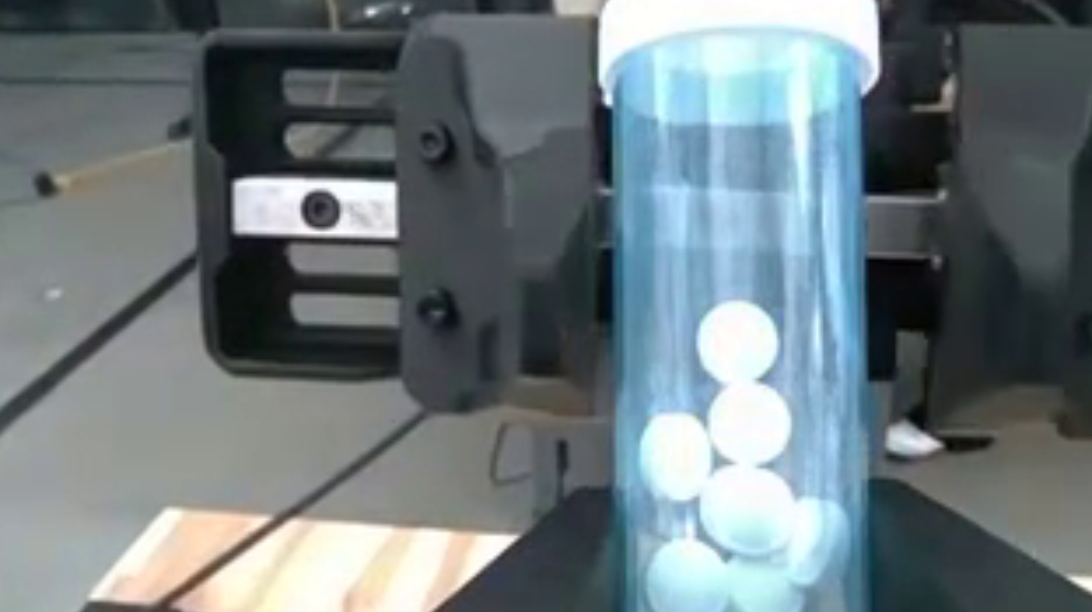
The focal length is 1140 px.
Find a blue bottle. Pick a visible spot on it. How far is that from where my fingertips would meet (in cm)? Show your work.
Where the fingertips would meet: at (731, 535), depth ≈ 11.0 cm
Blue bottle: at (736, 29), depth ≈ 10.5 cm
Ahead = object depth − fingertip depth = 10.5 − 11.0 = -0.5 cm
Right of the fingertips ≈ 0.0 cm
Down from the fingertips ≈ -4.7 cm
Total distance = √(ahead² + right² + down²) = √((-0.5)² + 0.0² + (-4.7)²) = 4.7 cm
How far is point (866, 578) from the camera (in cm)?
10.0
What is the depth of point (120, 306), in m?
3.073
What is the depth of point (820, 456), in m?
0.100
